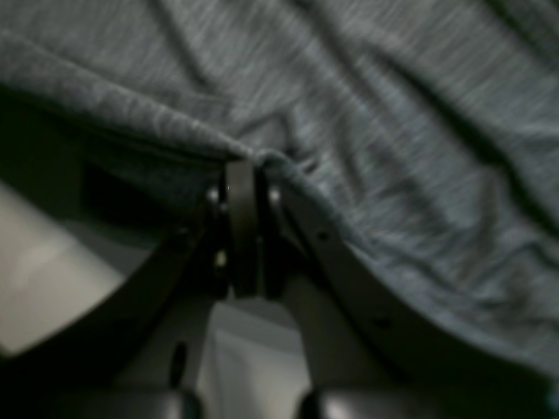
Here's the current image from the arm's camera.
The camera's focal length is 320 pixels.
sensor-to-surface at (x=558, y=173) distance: 24 centimetres
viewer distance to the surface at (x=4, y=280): 16 centimetres
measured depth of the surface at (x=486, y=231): 21 centimetres
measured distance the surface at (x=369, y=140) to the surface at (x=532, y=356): 16 centimetres
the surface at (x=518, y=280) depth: 21 centimetres
